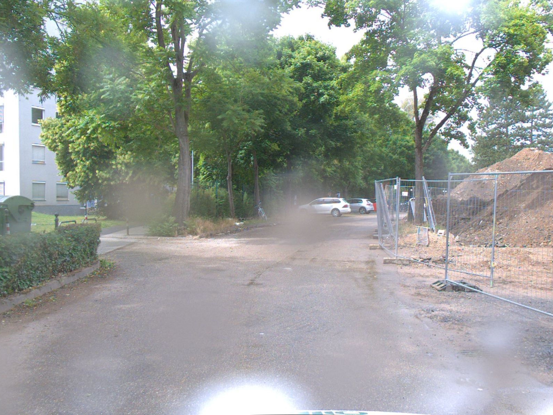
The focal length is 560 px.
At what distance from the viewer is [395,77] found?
69.2ft

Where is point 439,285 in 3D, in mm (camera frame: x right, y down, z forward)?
(2938, 1329, 9962)

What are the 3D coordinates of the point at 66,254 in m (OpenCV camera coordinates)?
(-3.78, 0.81, 10.18)

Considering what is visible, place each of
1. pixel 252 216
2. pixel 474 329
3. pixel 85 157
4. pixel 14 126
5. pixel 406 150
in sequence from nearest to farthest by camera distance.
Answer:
pixel 474 329 < pixel 252 216 < pixel 85 157 < pixel 14 126 < pixel 406 150

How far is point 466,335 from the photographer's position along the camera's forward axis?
6526 millimetres

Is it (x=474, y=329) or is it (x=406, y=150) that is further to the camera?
(x=406, y=150)

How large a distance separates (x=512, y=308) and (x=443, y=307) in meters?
0.98

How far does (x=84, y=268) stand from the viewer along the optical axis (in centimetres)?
1100

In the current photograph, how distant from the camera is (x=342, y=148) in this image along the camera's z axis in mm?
36064

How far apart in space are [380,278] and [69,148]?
98.4 ft

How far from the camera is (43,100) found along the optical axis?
11.2 meters

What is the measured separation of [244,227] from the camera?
85.9 feet

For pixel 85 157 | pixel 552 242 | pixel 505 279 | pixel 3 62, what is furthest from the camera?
pixel 85 157

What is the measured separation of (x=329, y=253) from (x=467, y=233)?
7.32m

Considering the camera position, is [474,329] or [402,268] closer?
[474,329]

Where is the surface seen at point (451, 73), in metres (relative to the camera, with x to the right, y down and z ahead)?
(5.83, -4.24, 18.37)

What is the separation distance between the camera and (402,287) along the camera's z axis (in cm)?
1001

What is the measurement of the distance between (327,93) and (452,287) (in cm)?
2245

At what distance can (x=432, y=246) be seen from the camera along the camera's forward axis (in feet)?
55.5

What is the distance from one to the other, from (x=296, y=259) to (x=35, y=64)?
297 inches

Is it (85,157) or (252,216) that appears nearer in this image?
(252,216)

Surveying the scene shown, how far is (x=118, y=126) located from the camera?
794 inches

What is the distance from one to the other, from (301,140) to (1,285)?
2675 cm
